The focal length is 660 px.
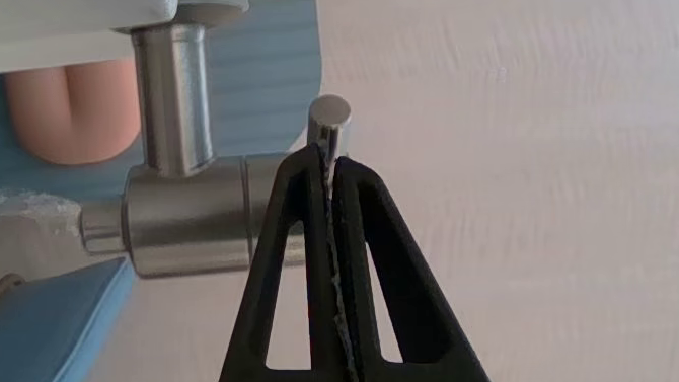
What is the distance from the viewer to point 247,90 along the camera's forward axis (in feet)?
3.830

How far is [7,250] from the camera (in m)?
1.224

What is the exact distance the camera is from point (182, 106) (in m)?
0.150

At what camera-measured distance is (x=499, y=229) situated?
125.7cm

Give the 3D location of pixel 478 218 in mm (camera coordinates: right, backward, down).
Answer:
(249, -1248, 49)

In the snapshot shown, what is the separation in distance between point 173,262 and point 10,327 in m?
0.845

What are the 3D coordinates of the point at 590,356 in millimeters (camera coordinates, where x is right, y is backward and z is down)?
(472, -1323, 315)

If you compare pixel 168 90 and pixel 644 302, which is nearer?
pixel 168 90

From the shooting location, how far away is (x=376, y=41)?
117.1cm

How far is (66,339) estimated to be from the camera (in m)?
0.767

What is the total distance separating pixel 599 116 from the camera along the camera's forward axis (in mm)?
1237

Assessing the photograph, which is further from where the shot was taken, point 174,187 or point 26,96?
point 26,96

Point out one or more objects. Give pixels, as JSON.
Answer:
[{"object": "small steel lever", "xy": [330, 123]}]

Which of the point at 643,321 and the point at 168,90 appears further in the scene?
the point at 643,321

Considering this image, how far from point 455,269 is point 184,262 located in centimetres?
114.2

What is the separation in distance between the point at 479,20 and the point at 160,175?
1.108m

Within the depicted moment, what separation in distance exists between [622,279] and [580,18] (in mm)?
486

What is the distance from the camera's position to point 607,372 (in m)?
1.333
